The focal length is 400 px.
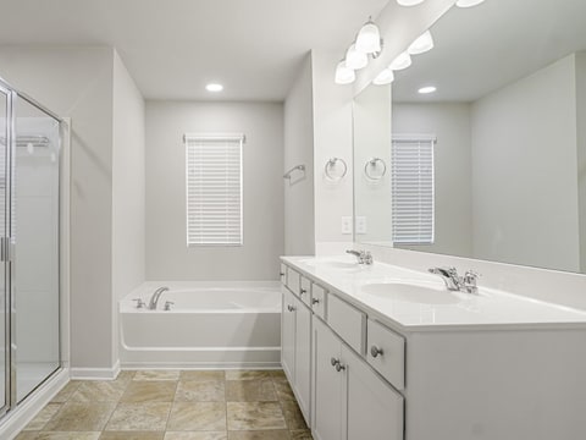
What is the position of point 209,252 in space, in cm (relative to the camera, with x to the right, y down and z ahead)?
(-90, 35, 424)

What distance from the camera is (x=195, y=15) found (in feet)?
8.28

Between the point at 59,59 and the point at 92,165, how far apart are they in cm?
82

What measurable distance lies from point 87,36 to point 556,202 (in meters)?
3.00

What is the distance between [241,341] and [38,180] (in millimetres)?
1848

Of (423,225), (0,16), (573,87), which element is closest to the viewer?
(573,87)

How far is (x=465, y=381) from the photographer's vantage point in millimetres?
978

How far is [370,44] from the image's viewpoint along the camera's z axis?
7.10ft

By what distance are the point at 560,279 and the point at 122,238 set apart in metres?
3.00

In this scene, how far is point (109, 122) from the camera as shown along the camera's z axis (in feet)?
9.61

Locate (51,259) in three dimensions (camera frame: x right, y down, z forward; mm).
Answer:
(-1692, 278, 2755)

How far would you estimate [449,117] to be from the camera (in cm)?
181

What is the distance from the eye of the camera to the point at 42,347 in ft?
8.70

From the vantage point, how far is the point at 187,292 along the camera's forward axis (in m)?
3.90

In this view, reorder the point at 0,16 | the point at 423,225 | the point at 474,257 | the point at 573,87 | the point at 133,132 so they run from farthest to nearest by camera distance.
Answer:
the point at 133,132, the point at 0,16, the point at 423,225, the point at 474,257, the point at 573,87

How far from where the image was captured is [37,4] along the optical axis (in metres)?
2.38

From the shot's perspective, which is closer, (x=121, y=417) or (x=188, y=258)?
(x=121, y=417)

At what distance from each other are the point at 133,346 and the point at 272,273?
164cm

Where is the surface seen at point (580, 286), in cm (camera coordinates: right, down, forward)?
(80, 18, 113)

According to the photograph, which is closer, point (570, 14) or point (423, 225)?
point (570, 14)

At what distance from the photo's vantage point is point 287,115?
407 centimetres

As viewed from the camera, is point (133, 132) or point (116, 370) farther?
point (133, 132)

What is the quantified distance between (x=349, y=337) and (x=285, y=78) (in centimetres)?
283
